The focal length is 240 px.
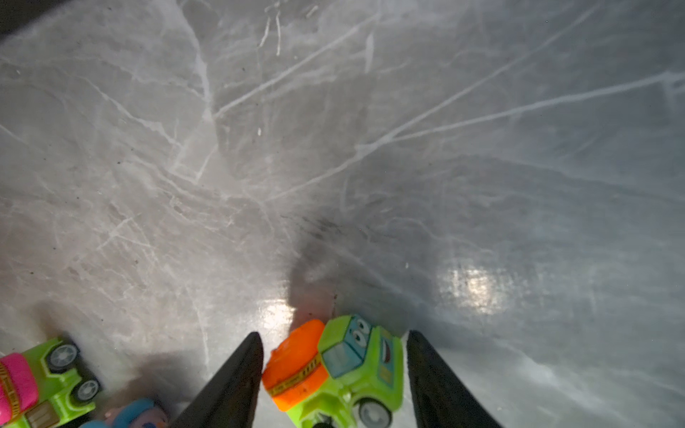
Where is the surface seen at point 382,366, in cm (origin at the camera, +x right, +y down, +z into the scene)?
(1.7, 5.3, 8.5)

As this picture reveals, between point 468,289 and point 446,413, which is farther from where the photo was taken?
point 468,289

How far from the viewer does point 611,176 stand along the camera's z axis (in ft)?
0.251

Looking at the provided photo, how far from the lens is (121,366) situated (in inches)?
5.60

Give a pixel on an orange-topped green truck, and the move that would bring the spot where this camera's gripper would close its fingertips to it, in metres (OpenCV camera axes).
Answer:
(344, 366), offset (0.005, 0.001, -0.012)

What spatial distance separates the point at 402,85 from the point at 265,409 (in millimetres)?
157

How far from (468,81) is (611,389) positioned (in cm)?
11.8

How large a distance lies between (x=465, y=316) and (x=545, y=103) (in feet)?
0.246

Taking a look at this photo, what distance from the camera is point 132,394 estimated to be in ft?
0.476

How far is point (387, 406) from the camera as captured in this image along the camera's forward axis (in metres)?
0.079

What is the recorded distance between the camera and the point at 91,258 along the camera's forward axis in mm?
130

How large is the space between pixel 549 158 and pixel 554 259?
34 millimetres

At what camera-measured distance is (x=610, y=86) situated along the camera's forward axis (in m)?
0.072

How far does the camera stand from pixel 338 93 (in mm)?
88

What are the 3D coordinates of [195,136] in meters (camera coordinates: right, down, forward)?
(-0.060, -0.028, 0.103)

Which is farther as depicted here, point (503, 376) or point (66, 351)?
point (66, 351)

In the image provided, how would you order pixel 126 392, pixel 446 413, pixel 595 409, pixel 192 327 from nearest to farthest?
pixel 446 413 → pixel 595 409 → pixel 192 327 → pixel 126 392

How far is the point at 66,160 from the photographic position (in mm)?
120
